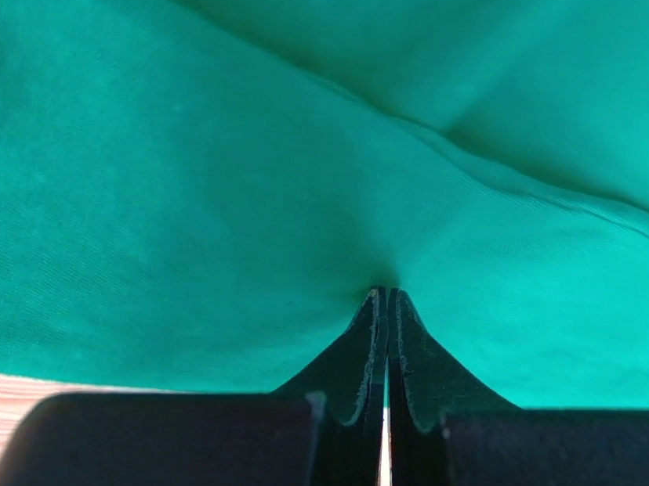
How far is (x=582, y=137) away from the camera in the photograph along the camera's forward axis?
0.147m

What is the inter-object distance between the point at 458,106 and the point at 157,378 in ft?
0.376

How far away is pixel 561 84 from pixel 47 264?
0.141 m

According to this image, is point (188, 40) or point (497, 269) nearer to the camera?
point (188, 40)

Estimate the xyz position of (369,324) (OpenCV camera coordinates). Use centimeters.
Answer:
(1.0, 1.8, 11.2)

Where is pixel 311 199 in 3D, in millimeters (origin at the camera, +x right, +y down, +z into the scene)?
(-3, -11, 137)

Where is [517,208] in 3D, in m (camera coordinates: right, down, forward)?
(0.060, -0.011, 0.151)

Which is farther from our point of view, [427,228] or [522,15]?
[427,228]

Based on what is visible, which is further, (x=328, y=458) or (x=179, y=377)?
(x=179, y=377)

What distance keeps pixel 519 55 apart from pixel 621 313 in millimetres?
120

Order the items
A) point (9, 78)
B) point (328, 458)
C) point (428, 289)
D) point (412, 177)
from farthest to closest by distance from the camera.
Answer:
1. point (428, 289)
2. point (412, 177)
3. point (9, 78)
4. point (328, 458)

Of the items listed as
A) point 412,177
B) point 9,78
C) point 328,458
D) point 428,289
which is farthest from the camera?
point 428,289

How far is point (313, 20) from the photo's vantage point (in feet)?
0.378

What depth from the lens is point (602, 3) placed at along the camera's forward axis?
12.3 centimetres

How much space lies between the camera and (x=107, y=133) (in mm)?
117

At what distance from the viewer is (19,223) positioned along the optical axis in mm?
122

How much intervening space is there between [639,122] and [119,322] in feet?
0.536

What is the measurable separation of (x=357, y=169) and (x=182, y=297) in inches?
2.31

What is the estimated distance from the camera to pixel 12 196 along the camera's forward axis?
119 millimetres

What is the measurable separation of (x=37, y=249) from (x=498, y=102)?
121mm

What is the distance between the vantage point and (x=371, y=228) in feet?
0.476

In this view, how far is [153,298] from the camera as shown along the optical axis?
0.141 meters

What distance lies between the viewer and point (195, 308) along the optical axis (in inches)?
5.76
